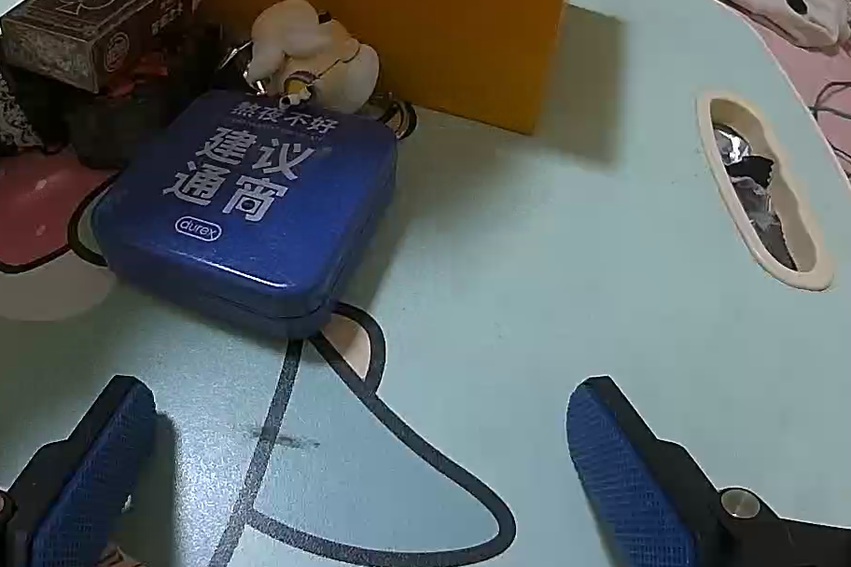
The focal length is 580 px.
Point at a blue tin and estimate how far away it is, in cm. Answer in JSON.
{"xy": [258, 203], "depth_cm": 13.3}
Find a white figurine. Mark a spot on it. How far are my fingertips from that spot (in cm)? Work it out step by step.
Where the fingertips would meet: pixel (363, 390), depth ≈ 12.9 cm
White figurine: pixel (310, 54), depth ≈ 15.7 cm
Forward = object depth - fingertip depth = 15.7 - 12.9 = 2.8 cm
Right of the fingertips ≈ -1.5 cm
Down from the fingertips ≈ -8.7 cm
Straight-line distance = sqrt(forward^2 + right^2 + down^2) = sqrt(2.8^2 + (-1.5)^2 + (-8.7)^2) = 9.3 cm
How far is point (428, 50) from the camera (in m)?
0.171
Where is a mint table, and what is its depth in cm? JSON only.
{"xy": [594, 213], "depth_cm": 16.0}
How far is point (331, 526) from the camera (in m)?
0.102
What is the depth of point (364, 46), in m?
0.164
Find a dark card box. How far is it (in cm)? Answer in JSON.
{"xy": [100, 17], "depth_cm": 14.8}
